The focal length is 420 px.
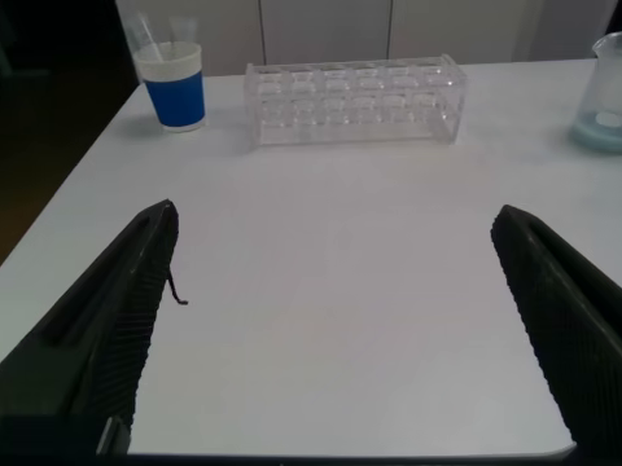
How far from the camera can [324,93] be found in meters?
0.46

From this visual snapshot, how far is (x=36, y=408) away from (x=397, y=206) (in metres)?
0.36

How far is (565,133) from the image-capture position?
0.49 meters

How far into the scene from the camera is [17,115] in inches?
95.41

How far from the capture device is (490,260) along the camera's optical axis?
342 millimetres

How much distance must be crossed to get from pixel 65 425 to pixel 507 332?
291mm

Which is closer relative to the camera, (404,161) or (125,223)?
(125,223)

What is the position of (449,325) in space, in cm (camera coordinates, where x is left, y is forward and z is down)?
(-9.6, 29.7, 6.5)

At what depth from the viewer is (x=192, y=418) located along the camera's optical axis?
0.25m

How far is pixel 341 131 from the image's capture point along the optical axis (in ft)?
1.60

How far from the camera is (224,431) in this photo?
0.804ft

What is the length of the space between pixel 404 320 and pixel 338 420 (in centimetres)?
8.7

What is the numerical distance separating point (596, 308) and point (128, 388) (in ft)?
0.31

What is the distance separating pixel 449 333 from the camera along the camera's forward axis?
29.2 cm

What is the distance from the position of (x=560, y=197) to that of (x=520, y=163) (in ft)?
0.20

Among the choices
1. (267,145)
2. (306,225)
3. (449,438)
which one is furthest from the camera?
(267,145)

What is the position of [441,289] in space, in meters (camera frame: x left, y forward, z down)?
(-0.098, 0.321, 0.043)

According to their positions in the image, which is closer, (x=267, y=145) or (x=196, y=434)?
(x=196, y=434)

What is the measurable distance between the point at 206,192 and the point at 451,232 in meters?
0.24

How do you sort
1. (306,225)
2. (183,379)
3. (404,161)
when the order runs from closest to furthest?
(183,379) → (306,225) → (404,161)

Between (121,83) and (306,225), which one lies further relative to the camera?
(121,83)

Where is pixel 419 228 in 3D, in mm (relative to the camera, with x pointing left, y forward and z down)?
(-95, 374, -4)

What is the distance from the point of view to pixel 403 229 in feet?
1.23
